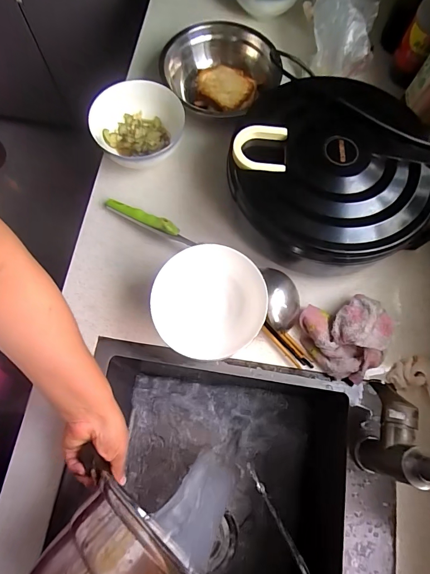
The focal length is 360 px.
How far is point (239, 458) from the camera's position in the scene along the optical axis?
654 millimetres

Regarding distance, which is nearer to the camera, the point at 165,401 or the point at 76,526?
the point at 76,526

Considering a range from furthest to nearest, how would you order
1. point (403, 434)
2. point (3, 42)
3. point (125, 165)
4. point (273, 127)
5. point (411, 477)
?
1. point (3, 42)
2. point (125, 165)
3. point (273, 127)
4. point (403, 434)
5. point (411, 477)

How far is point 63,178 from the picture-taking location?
1.773 meters

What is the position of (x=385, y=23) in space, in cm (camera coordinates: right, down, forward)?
(33.9, -52.3, 71.4)

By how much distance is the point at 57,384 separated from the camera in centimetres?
41.1

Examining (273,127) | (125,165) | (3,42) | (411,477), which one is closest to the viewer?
(411,477)

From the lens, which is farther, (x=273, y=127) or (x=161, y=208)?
(x=161, y=208)

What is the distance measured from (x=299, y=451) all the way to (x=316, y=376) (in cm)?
19.5

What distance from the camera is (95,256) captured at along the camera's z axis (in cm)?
57.9

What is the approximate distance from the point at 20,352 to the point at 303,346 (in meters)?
0.367

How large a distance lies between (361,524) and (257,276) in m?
0.350

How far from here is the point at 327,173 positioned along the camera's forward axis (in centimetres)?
47.5

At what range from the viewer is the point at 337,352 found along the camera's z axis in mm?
503

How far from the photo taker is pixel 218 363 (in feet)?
1.721

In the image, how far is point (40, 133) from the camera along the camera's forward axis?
1711mm

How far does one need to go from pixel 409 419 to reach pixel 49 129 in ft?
6.031

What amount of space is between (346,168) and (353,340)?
0.752ft

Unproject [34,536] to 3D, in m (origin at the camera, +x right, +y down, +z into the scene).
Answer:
(-0.233, 0.322, 0.464)

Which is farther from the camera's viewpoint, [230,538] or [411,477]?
[230,538]

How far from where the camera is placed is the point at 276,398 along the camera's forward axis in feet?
2.127

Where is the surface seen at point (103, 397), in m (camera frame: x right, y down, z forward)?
(-0.134, 0.132, 0.433)

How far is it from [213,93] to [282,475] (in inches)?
27.98
